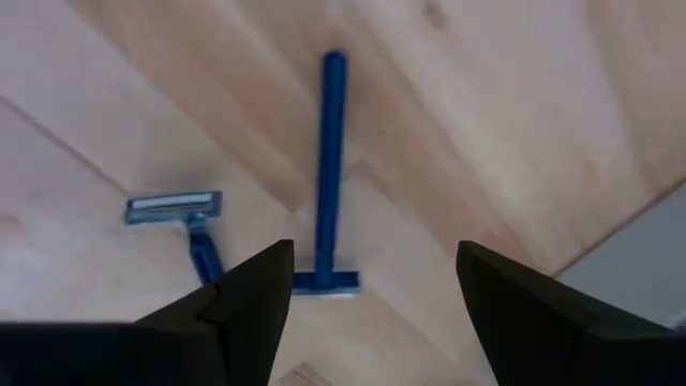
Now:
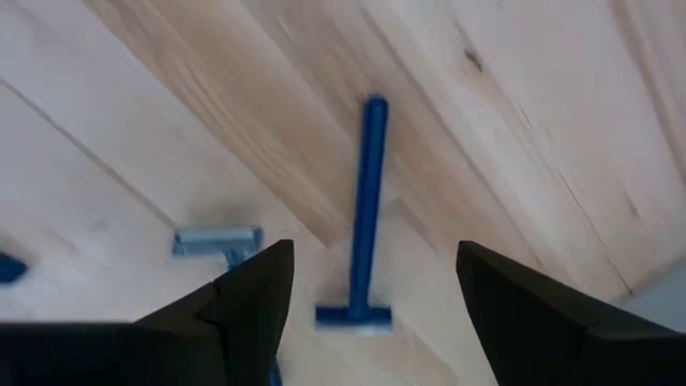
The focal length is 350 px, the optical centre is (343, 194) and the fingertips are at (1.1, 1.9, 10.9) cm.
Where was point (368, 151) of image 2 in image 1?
[328, 110]
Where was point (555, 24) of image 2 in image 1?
out of view
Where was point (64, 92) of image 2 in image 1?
out of view
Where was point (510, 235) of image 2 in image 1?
[475, 197]
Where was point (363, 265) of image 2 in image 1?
[328, 230]
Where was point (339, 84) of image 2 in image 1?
[295, 38]
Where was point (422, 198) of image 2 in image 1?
[386, 158]
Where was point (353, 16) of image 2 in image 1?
out of view
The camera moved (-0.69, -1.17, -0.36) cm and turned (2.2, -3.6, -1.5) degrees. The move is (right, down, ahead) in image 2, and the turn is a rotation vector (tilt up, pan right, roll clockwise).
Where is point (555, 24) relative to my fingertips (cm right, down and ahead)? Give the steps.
In image 1: out of view, so can't triangulate
Estimated depth ≈ 13.9 cm
Right of the camera ≈ 8.5 cm
Down from the camera ≈ -6.9 cm
Offset = (right, down, depth) − fingertips = (8.5, -6.9, 13.9) − (1.1, 1.9, 10.9) = (7.4, -8.8, 3.0) cm
Would closing now pinch that exact spot? no
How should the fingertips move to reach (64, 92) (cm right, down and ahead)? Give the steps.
In image 1: out of view, so can't triangulate
Estimated depth ≈ 13.6 cm
Right of the camera ≈ -11.0 cm
Down from the camera ≈ -4.0 cm
Offset = (right, down, depth) − fingertips = (-11.0, -4.0, 13.6) − (1.1, 1.9, 10.9) = (-12.1, -5.9, 2.7) cm
Would closing now pinch that exact spot? no
